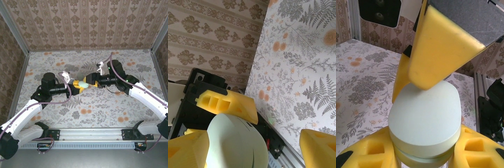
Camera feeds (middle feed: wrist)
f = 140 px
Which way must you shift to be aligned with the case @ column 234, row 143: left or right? left
